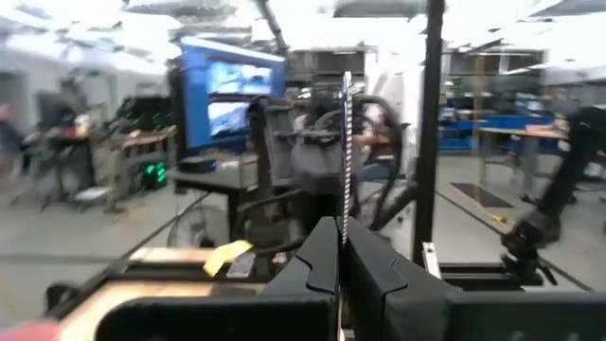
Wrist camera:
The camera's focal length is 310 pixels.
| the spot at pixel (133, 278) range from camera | 72 cm |
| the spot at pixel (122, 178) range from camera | 473 cm |
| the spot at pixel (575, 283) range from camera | 258 cm |
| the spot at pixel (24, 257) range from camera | 281 cm |
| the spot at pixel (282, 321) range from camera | 4 cm |
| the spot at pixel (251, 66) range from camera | 141 cm |
